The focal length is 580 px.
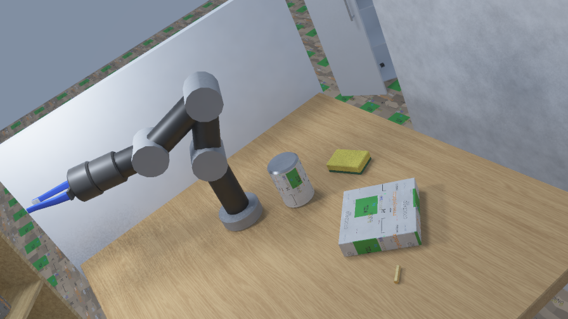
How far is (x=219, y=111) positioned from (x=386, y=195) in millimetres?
376

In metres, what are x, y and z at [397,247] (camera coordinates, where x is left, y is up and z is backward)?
(-0.213, -0.167, -1.090)

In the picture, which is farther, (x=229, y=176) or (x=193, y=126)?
(x=229, y=176)

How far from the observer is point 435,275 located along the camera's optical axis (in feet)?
3.316

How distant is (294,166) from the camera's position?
1244 millimetres

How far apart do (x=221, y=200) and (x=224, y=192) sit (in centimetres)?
2.8

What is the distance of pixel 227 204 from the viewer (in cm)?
129.5

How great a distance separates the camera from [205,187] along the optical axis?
1515 mm

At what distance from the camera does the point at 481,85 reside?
152.1 centimetres

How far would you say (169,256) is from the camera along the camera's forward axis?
1343mm

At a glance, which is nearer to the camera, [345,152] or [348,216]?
[348,216]

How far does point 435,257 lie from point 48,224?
902 mm

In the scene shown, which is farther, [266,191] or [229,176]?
[266,191]

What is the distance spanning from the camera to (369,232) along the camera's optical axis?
110.0cm

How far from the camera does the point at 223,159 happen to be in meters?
1.215

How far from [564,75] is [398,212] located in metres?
0.511

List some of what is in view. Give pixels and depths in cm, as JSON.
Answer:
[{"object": "can", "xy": [290, 179], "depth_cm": 125.1}, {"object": "sponge", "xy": [348, 161], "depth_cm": 131.9}, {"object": "box", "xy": [380, 218], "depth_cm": 111.9}]

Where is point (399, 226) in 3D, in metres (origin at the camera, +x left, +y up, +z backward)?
(-0.216, -0.126, -1.082)
